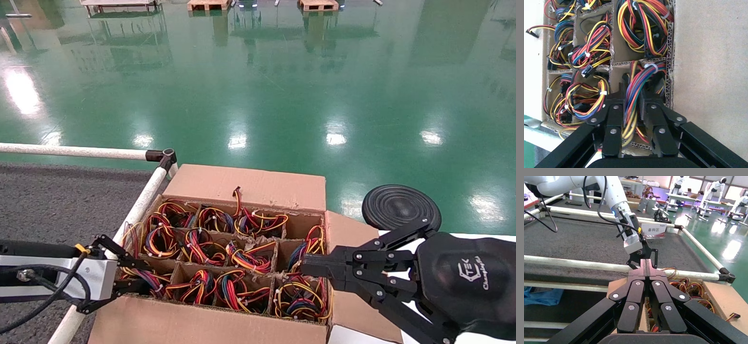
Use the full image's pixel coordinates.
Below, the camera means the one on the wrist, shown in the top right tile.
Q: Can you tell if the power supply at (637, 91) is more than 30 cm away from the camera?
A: no
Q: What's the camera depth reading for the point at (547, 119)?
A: Its depth is about 28.2 cm.
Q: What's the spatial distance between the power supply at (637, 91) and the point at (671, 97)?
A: Around 3.3 cm, point to point.
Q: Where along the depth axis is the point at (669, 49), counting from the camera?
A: 16.4 cm, roughly.
